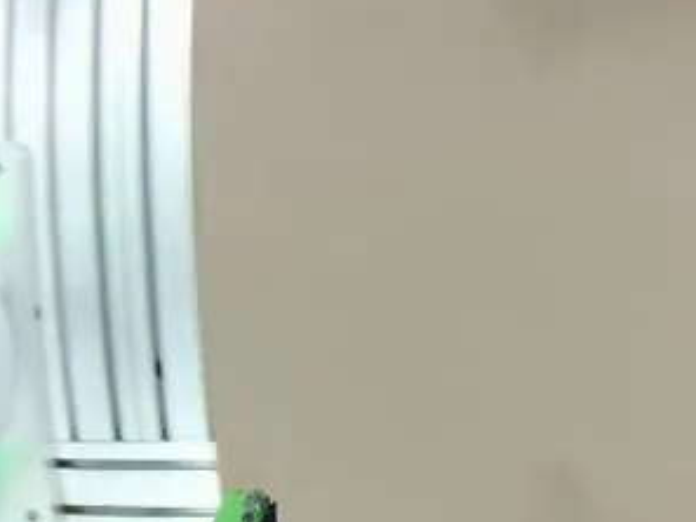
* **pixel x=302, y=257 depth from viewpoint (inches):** 12.4
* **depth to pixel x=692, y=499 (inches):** 11.8
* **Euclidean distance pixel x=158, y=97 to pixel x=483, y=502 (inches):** 11.3
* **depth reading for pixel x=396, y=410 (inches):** 12.4
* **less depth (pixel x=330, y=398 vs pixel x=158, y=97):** pixel x=330, y=398
